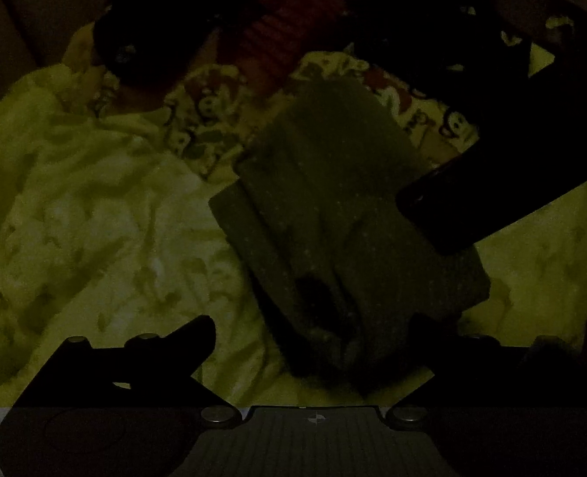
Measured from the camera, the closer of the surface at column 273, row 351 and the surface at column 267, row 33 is the surface at column 273, row 351.
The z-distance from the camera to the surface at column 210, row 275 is fifteen inches.
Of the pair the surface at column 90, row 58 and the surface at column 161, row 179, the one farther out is the surface at column 90, row 58.
